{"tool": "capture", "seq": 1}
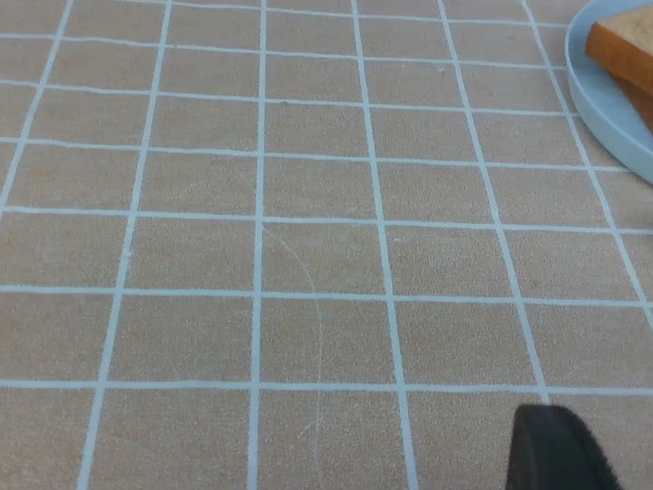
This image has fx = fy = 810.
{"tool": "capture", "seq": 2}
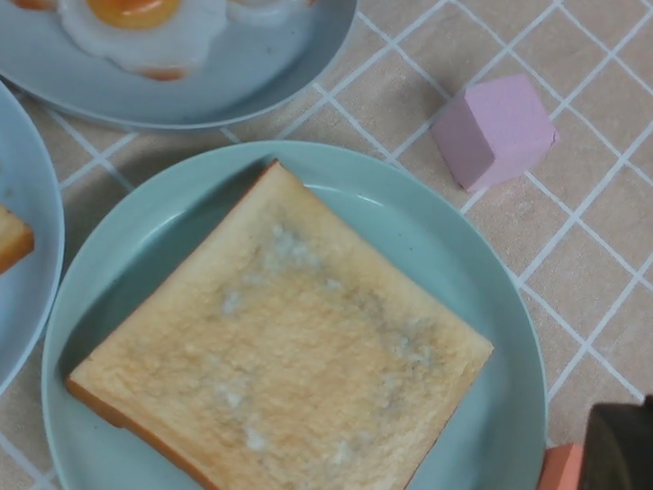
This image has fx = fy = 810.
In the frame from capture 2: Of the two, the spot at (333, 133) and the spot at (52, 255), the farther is the spot at (333, 133).
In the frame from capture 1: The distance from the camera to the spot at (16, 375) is 249 mm.
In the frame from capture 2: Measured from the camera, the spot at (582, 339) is 354 mm away.
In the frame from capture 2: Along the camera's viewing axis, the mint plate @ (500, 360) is 330 mm out.
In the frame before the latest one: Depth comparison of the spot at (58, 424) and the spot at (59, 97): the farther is the spot at (59, 97).
